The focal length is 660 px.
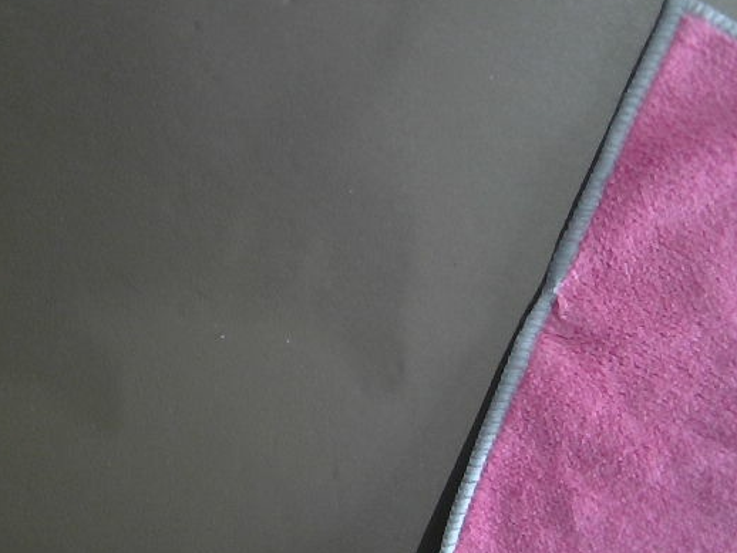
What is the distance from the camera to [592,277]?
0.757ft

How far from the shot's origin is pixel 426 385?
8.83 inches

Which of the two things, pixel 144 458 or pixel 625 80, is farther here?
pixel 625 80

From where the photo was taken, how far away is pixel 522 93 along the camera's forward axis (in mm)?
223

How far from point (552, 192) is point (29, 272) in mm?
170

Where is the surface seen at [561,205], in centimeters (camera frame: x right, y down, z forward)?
(6.6, -2.4, 23.0)

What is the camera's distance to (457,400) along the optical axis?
0.745ft

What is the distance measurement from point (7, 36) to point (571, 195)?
7.27 inches

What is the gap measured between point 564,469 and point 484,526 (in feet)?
0.113

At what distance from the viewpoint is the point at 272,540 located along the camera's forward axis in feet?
0.714

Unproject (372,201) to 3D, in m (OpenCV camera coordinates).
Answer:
(0.001, -0.025, 0.216)

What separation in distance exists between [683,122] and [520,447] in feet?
0.416

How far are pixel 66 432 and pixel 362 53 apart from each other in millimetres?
151

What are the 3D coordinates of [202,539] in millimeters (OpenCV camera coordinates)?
(-54, 85, 213)

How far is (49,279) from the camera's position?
198mm

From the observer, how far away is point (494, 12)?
8.60 inches

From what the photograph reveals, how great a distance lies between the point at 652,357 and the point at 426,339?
0.269 ft

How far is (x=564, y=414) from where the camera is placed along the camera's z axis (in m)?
0.230

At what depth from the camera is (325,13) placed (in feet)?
0.682

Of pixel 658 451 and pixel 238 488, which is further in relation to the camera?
pixel 658 451

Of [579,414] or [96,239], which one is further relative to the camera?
[579,414]
